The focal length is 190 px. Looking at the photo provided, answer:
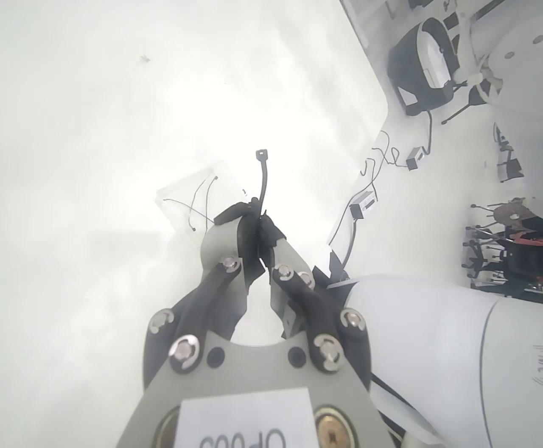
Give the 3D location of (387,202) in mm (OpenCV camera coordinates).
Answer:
(1217, -192, 1820)

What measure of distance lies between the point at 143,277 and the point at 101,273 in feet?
0.135

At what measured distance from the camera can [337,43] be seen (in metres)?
0.436

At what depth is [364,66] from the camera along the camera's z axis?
49.0 centimetres

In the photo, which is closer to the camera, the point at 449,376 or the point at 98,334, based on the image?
the point at 98,334

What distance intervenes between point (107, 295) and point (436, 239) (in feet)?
10.519

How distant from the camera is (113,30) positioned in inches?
8.88

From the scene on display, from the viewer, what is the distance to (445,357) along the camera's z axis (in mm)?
249

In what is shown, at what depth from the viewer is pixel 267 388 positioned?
0.053 metres

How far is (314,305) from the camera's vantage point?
0.250 feet

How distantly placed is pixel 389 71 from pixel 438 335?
2413 mm

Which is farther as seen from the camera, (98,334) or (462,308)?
(462,308)

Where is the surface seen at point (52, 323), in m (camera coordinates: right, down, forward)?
(-0.211, 0.102, 0.192)

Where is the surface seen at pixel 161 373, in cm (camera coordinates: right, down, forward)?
(-3.0, 4.5, 5.7)

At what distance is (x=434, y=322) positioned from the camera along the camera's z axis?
27.9cm

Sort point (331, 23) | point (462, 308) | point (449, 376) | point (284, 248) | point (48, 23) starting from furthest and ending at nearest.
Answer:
1. point (331, 23)
2. point (462, 308)
3. point (449, 376)
4. point (48, 23)
5. point (284, 248)

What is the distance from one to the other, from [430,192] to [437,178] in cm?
28.3

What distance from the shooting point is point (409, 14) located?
80.78 inches

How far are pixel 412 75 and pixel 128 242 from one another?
2461mm

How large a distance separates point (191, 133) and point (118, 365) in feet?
0.993

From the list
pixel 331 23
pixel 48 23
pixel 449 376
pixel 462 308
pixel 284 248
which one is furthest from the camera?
pixel 331 23

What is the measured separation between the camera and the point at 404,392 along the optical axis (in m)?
0.262
